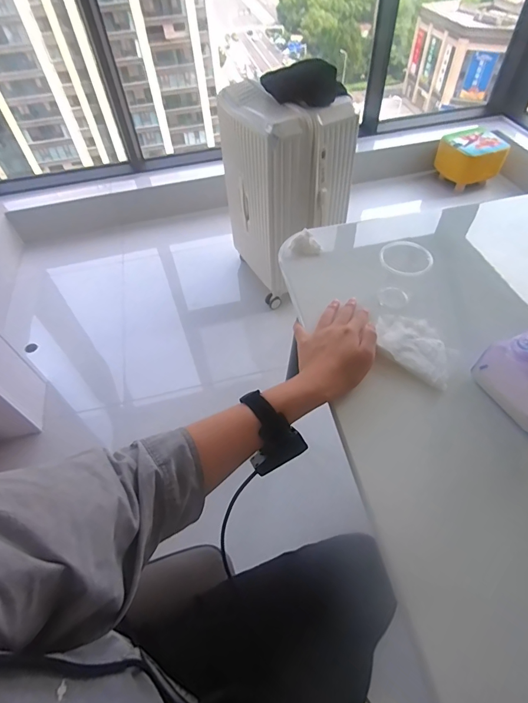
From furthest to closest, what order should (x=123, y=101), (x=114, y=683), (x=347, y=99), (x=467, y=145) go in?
(x=467, y=145), (x=123, y=101), (x=347, y=99), (x=114, y=683)

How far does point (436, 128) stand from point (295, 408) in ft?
7.876

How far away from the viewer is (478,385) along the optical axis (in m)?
0.483

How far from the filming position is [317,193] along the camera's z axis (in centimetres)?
127.2

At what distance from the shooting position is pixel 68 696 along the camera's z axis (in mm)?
236

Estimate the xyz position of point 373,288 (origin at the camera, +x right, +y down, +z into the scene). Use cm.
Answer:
(18.6, -10.7, 64.8)

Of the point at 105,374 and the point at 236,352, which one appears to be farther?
the point at 236,352

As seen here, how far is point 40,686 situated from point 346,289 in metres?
0.606

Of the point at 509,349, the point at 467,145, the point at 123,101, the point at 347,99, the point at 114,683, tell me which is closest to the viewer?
the point at 114,683

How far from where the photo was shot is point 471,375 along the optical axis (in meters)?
0.488

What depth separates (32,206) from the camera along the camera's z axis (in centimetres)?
210.6

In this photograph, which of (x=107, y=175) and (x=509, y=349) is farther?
(x=107, y=175)

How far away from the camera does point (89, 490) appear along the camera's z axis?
11.62 inches

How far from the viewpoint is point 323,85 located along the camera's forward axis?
1103 millimetres

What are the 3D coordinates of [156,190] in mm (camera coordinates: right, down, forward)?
(-619, -927, 2197)

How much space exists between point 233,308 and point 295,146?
1626mm

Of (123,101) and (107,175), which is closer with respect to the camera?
(123,101)

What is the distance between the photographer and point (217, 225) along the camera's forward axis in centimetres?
240.8

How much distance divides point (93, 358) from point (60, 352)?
0.802ft

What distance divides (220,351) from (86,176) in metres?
1.398

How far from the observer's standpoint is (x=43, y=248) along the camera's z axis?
7.301 ft

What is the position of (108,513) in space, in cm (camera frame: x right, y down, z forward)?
(-12.0, 12.5, 29.4)

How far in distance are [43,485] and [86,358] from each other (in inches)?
86.01
